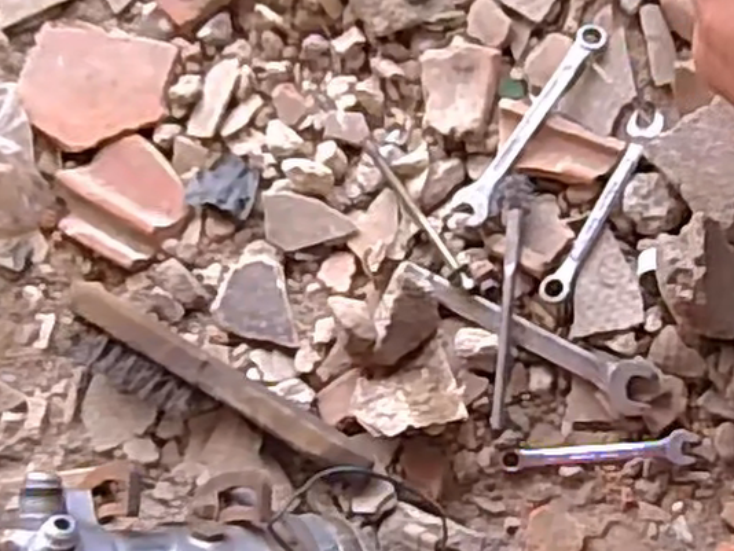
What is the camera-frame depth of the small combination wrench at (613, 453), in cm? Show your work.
Edge pixels: (504, 454), (695, 448)
True size across the line of sight ~ 12.5 cm
Size in pixels = sqrt((695 - 504)**2 + (454 - 448)**2) = 191 px
Focal length ~ 950 px
Distance from the camera = focal length * true size / size in pixels = 950 * 12.5 / 191 = 62.2 cm
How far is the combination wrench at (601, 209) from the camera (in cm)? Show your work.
Edge pixels: (654, 113), (545, 304)
True size across the line of sight ~ 14.1 cm
Size in pixels = sqrt((654 - 545)**2 + (304 - 113)**2) = 220 px
Distance from the camera = focal length * true size / size in pixels = 950 * 14.1 / 220 = 60.9 cm
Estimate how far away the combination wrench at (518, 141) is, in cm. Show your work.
Edge pixels: (602, 27), (454, 224)
True size across the line of sight ~ 16.0 cm
Size in pixels = sqrt((602 - 454)**2 + (224 - 27)**2) = 246 px
Distance from the camera = focal length * true size / size in pixels = 950 * 16.0 / 246 = 61.8 cm
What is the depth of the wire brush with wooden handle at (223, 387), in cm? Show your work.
Edge pixels: (70, 288), (366, 471)
True size across the line of sight ~ 23.4 cm
Size in pixels = sqrt((366 - 70)**2 + (471 - 288)**2) = 348 px
Distance from the camera = focal length * true size / size in pixels = 950 * 23.4 / 348 = 63.9 cm
